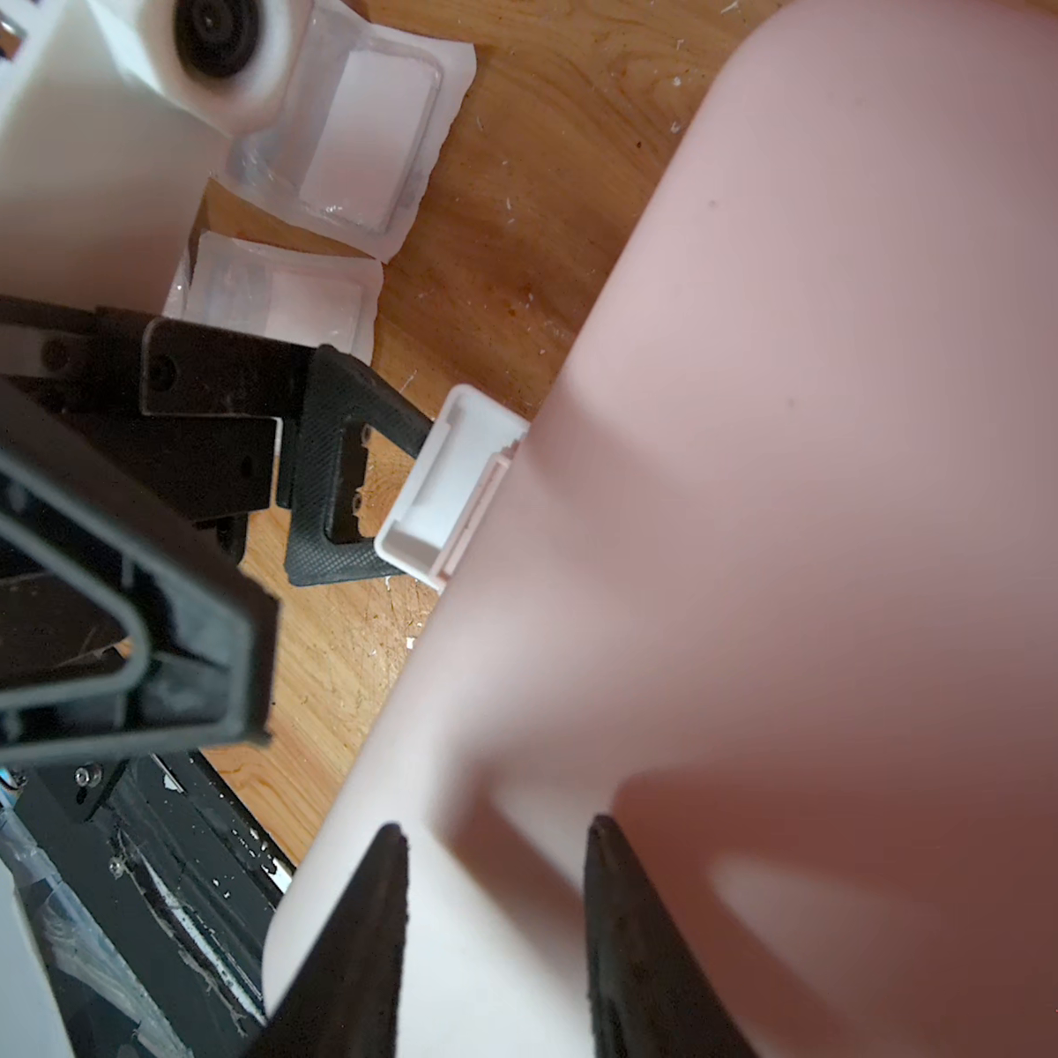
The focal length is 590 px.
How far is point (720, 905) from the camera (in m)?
0.090
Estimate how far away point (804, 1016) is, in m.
0.086
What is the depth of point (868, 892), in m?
0.085
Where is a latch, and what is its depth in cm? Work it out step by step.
Pixel: (449, 484)
Edges: (405, 572), (494, 400)
Size in pixels = sqrt((494 - 405)^2 + (572 - 400)^2) = 194 px
Actual size: about 3.7 cm
Distance = focal length * actual size / size in pixels = 590 * 3.7 / 194 = 11.3 cm
